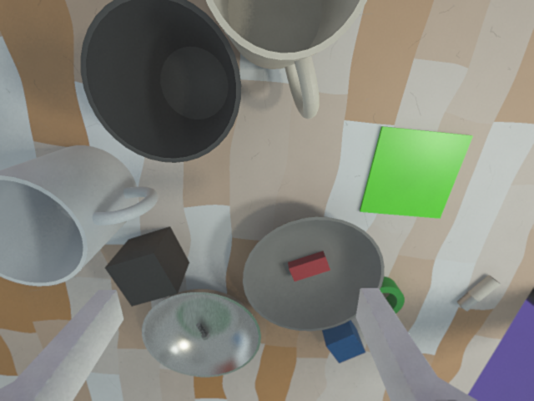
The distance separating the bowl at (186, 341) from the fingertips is 29.4 centimetres.
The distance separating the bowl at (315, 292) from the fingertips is 23.4 centimetres.
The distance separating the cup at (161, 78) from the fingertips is 20.6 centimetres.
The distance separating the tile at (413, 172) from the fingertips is 23.7 centimetres.
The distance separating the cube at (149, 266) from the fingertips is 17.6 centimetres.
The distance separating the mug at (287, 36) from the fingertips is 21.0 centimetres.
